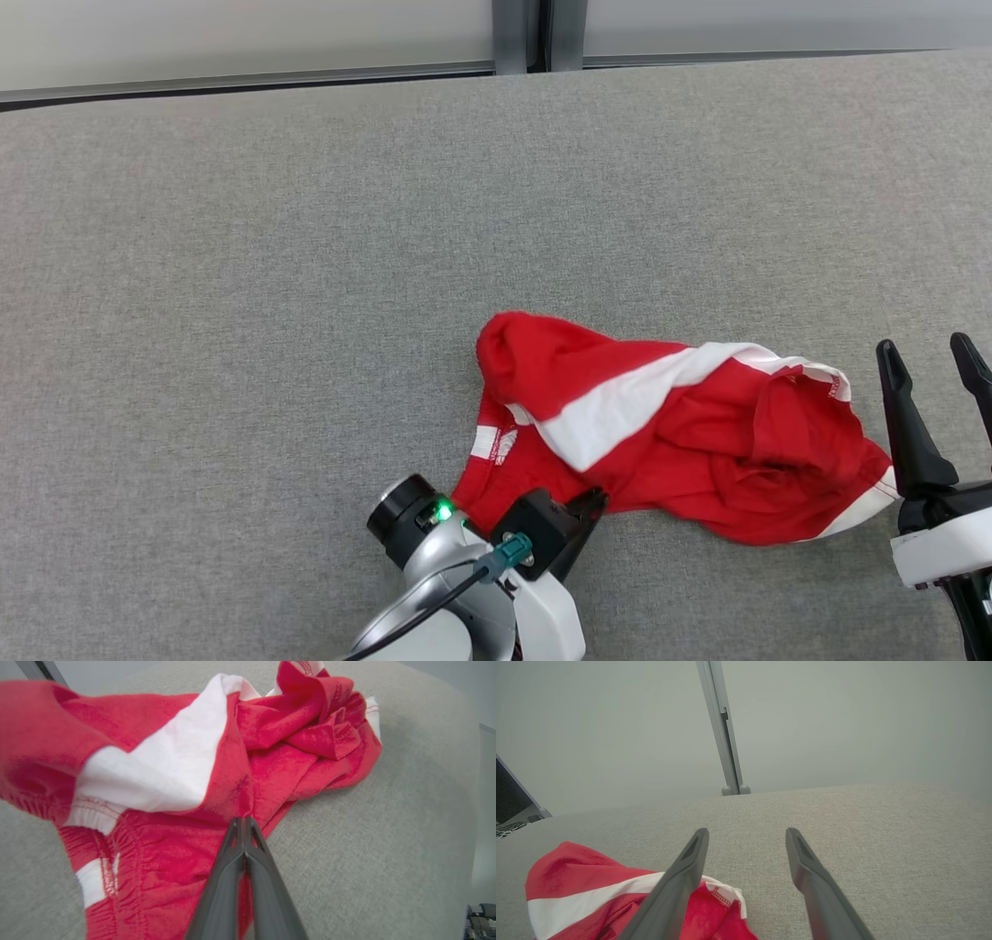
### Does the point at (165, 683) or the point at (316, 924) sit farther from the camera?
The point at (165, 683).

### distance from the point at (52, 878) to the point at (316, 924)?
161mm.

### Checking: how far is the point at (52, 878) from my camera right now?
106mm.

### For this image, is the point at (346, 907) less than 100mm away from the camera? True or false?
False.

